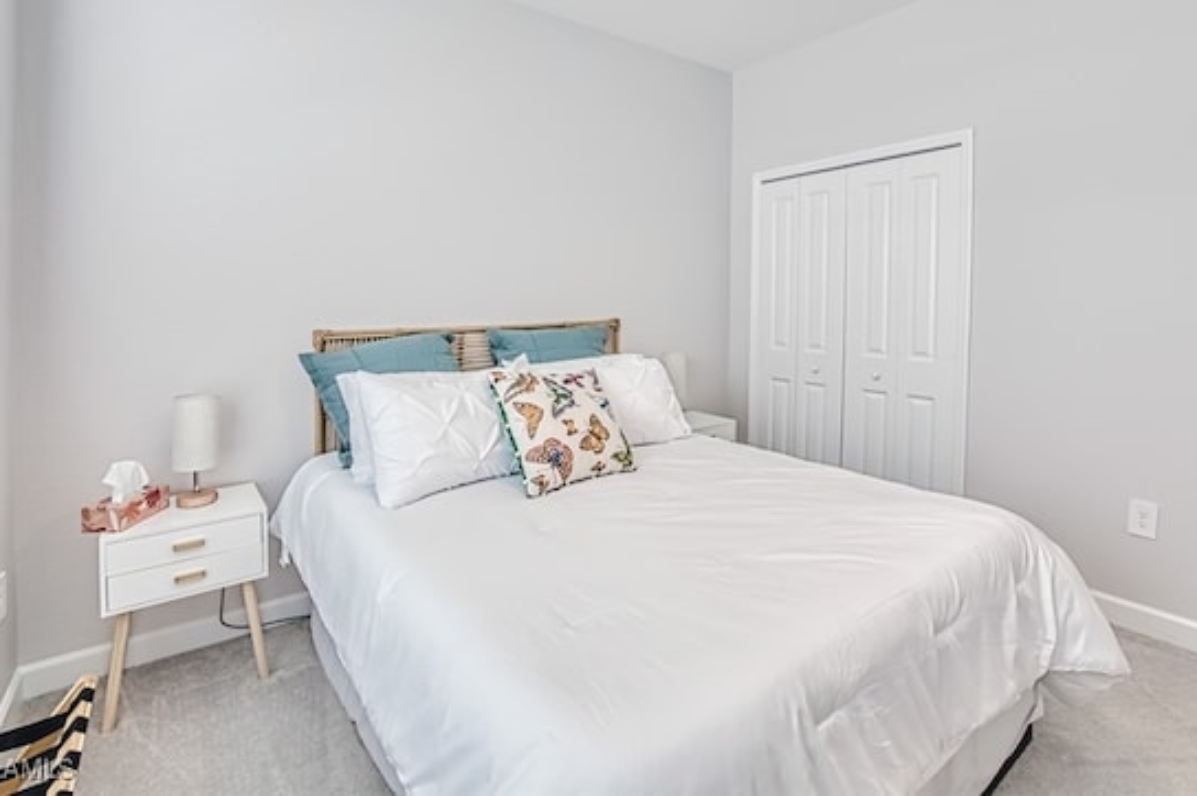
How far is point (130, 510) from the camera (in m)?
1.902
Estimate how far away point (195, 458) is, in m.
2.104
